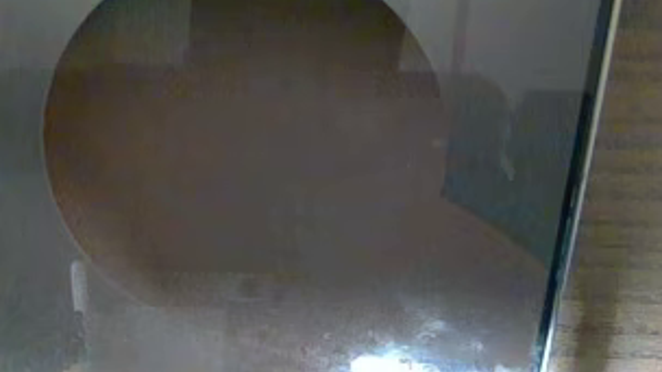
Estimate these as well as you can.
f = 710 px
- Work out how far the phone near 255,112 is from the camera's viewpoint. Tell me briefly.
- Roughly 85 mm.
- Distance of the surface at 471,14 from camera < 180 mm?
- Yes
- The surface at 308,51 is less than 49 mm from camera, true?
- No
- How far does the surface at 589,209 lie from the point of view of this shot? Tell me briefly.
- I'd estimate 97 mm.
